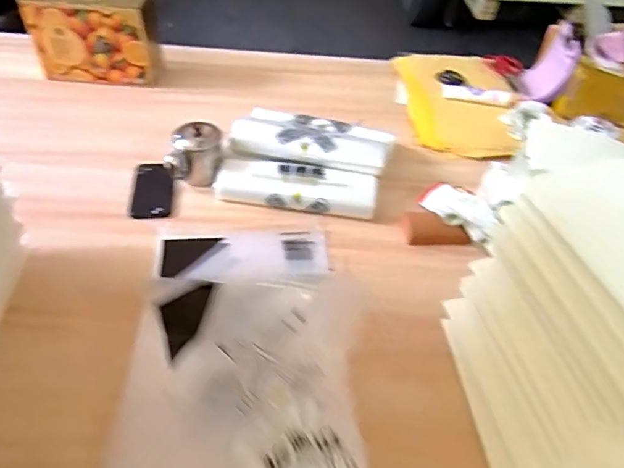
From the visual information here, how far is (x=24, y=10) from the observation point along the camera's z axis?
3.114 feet

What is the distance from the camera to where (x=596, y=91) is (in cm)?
103.6

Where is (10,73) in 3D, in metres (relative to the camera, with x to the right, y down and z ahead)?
(-0.668, -0.355, 1.019)

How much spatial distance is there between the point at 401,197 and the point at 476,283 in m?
0.300

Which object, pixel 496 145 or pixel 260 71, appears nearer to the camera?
pixel 496 145

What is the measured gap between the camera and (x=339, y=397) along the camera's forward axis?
1.554 feet

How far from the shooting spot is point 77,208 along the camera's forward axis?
810mm

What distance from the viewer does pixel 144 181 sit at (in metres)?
0.857

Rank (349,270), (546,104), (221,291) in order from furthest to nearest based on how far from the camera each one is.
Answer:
1. (546,104)
2. (349,270)
3. (221,291)

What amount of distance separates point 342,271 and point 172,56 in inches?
26.89

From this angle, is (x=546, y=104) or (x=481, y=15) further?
(x=481, y=15)

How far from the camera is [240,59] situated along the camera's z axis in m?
1.148

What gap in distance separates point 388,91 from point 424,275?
55.3cm

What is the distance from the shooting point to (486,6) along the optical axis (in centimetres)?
206.9

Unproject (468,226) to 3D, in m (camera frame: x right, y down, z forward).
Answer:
(0.257, -0.012, 0.785)

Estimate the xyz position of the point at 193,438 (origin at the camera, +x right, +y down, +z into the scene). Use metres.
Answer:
(-0.138, 0.238, 0.542)

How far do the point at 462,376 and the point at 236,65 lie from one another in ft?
2.867

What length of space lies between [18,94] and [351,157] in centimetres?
74.2

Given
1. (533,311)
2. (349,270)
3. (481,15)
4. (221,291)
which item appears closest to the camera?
(533,311)

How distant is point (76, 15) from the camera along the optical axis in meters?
0.952

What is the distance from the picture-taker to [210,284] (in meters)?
0.578

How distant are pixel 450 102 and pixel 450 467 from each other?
811 mm

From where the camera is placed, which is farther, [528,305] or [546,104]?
[546,104]
